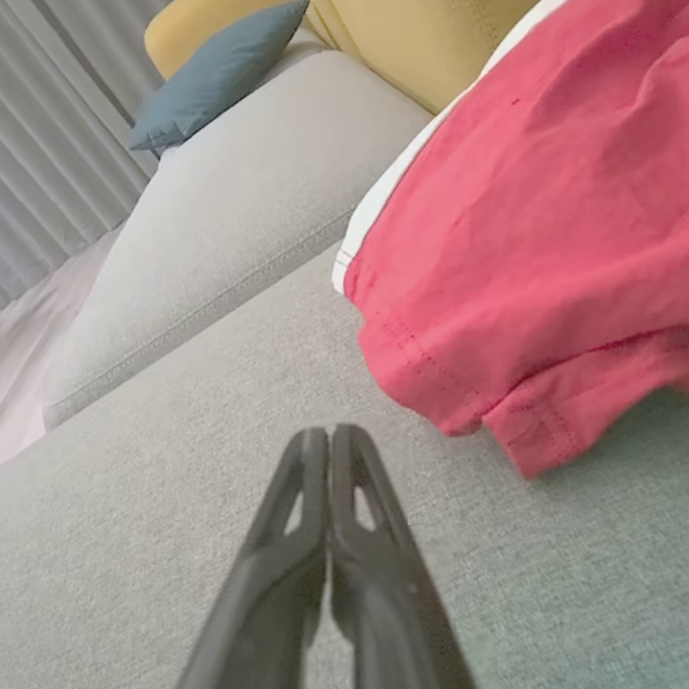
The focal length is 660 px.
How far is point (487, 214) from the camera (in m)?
0.204
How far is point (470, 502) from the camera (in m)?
0.209
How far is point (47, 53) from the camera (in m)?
3.384
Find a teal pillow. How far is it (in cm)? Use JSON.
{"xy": [234, 57], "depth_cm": 165.5}
